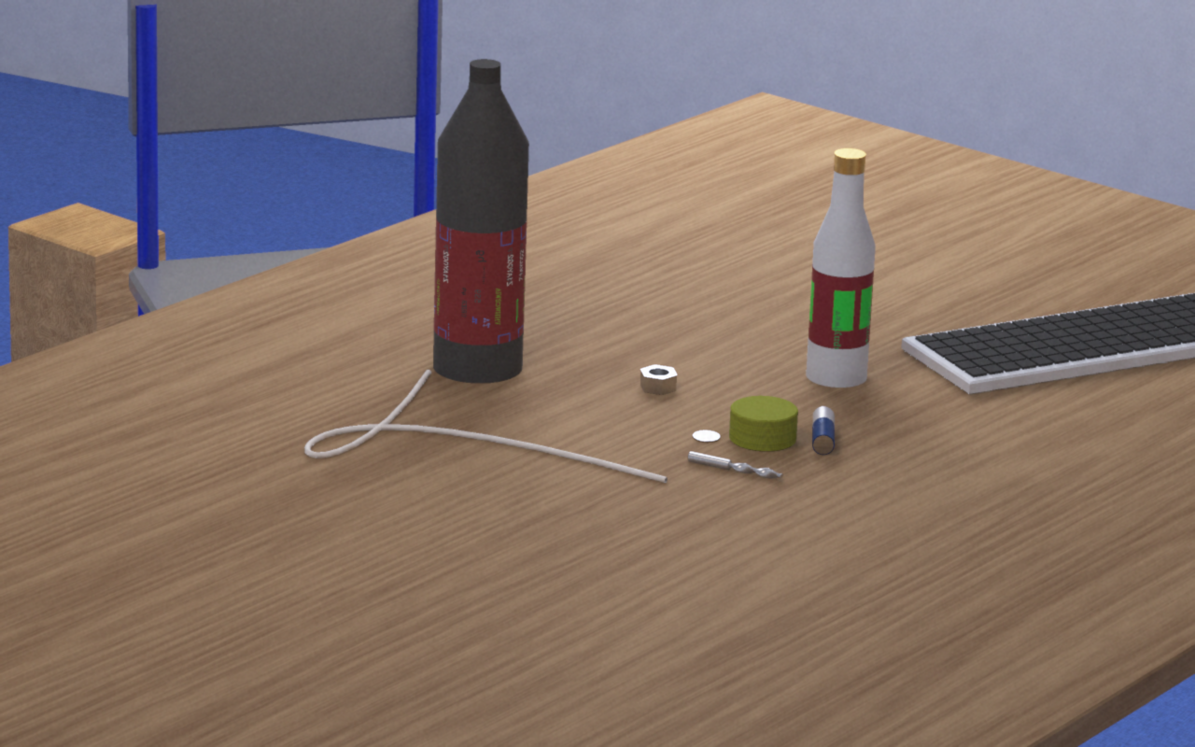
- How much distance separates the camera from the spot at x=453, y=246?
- 3.79m
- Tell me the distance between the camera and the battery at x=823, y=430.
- 3.70m
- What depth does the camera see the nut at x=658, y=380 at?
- 3.82m
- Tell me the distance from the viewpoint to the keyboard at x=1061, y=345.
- 3.94m
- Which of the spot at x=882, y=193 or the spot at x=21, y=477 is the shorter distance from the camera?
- the spot at x=21, y=477
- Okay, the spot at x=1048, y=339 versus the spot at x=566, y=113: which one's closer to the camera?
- the spot at x=1048, y=339
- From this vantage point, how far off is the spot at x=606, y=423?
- 3.75m
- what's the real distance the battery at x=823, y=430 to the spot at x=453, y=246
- 0.40m
